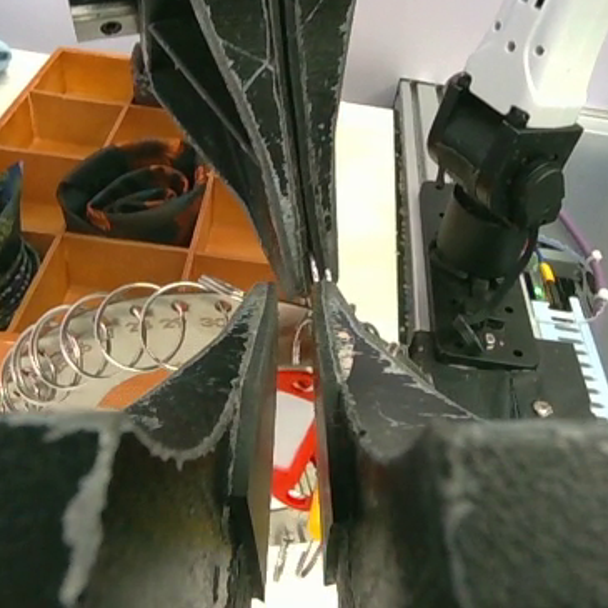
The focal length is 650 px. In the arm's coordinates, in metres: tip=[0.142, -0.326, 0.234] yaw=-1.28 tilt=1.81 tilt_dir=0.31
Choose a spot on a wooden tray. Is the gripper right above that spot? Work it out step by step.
Wooden tray: pixel (77, 107)
Going straight down, the gripper lands: below the picture
Gap right in the picture ≈ -0.167 m
Gap up in the picture ≈ 0.377 m
Picture right, in the arm's axes = (cos(yaw), sin(yaw)) = (cos(-1.28), sin(-1.28)) = (0.287, -0.958)
Picture up, in the arm's axes = (-sin(yaw), cos(yaw)) = (0.958, 0.287)
Move = gap right · picture right + gap up · picture up = -0.167 · (0.287, -0.958) + 0.377 · (0.958, 0.287) = (0.313, 0.268) m
Goal = tip + move = (0.142, -0.326) + (0.313, 0.268) = (0.455, -0.058) m
Length of the move = √(0.313² + 0.268²) = 0.412 m
Lined up (within 0.02 m)? 0.412 ≥ 0.02, so no
